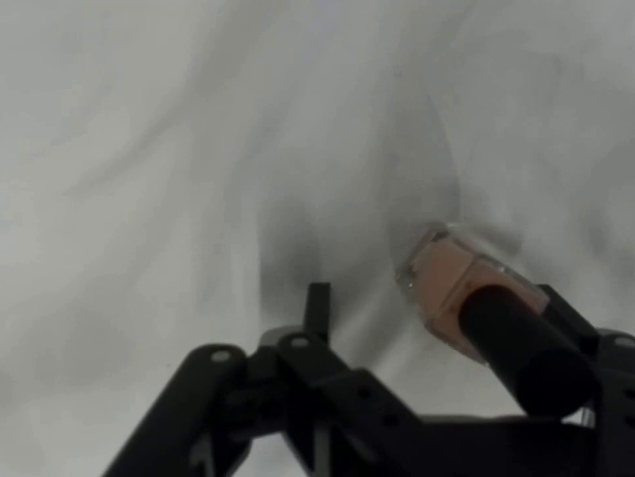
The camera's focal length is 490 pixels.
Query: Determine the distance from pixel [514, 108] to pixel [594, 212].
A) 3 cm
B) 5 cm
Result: B
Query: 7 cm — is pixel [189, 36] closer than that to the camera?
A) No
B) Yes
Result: A
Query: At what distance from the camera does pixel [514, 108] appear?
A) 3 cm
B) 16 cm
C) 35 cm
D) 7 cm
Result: B
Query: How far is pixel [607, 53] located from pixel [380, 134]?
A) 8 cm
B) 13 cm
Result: A
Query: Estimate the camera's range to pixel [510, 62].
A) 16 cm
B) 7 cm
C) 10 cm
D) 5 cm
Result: A
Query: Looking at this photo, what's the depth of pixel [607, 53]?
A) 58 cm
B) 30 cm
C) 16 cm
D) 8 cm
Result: C
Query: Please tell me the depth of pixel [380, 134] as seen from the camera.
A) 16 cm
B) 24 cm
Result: A
